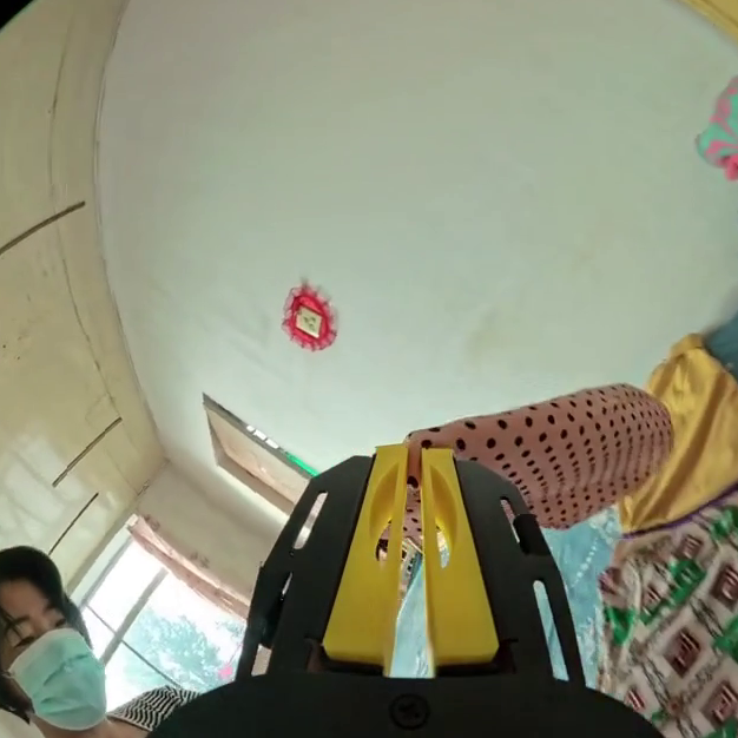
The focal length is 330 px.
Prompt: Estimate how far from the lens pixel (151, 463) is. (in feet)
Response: 12.6 feet.

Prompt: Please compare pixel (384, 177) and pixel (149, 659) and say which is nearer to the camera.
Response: Pixel (384, 177).

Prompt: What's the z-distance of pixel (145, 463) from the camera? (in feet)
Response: 12.3 feet.

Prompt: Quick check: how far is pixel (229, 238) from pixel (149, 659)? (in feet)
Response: 15.8 feet.

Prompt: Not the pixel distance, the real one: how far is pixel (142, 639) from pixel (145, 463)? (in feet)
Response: 7.7 feet.

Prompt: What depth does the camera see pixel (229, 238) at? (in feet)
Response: 4.8 feet.

